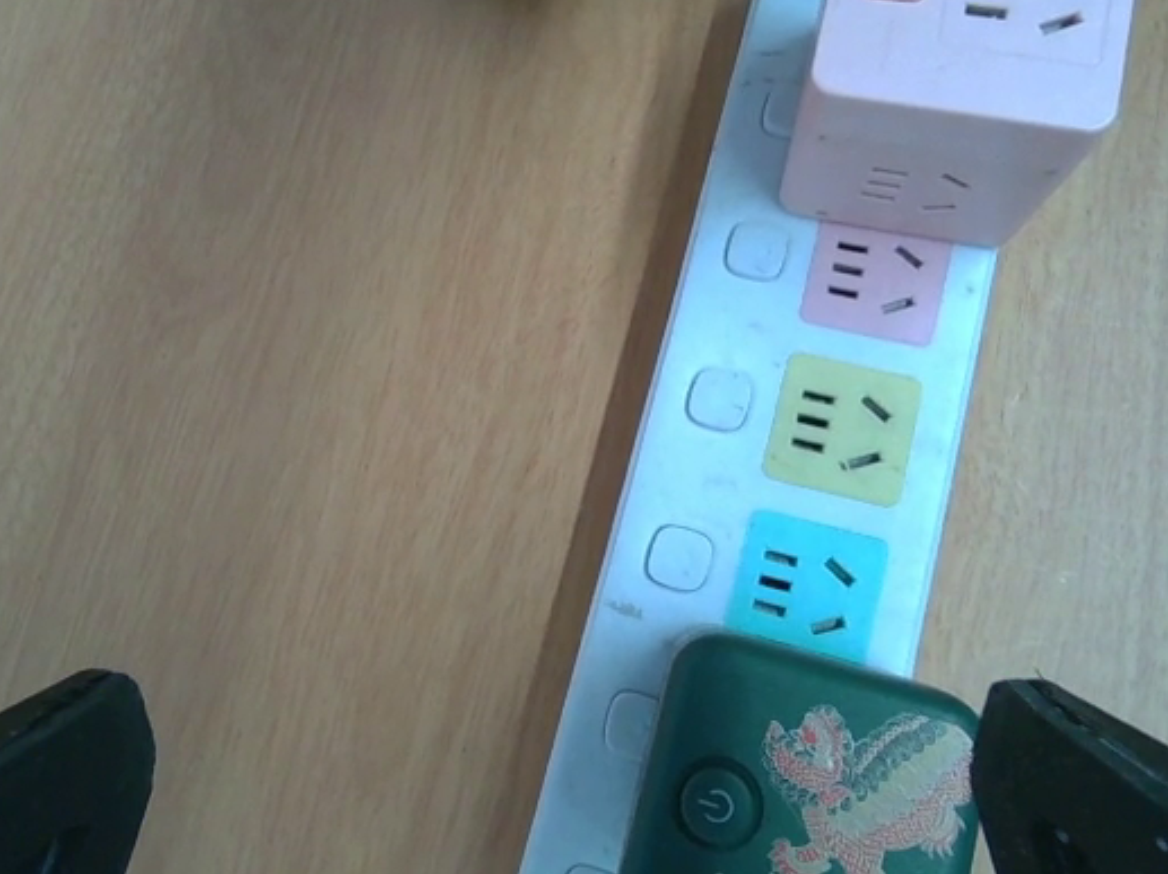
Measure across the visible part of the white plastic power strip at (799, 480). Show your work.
Real span ≈ 7.7 cm
Edge pixels: (638, 437), (943, 519)
Span in pixels = √((943 − 638)² + (519 − 437)²) = 316 px
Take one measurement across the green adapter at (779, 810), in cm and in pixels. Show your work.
Real span ≈ 5.6 cm
Edge pixels: (641, 786), (973, 844)
Span in pixels = √((973 − 641)² + (844 − 786)²) = 337 px
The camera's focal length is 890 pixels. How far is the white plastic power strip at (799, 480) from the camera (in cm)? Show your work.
Distance = focal length × real span / span in pixels = 890 × 7.7 / 316 = 21.7 cm
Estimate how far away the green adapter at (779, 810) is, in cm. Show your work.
Distance = focal length × real span / span in pixels = 890 × 5.6 / 337 = 14.8 cm
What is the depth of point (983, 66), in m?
0.175
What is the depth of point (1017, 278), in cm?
25.3
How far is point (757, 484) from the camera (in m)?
0.222
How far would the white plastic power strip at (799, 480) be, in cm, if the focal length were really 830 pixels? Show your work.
Distance = focal length × real span / span in pixels = 830 × 7.7 / 316 = 20.2 cm
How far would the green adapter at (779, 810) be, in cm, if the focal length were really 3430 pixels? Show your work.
Distance = focal length × real span / span in pixels = 3430 × 5.6 / 337 = 57.0 cm
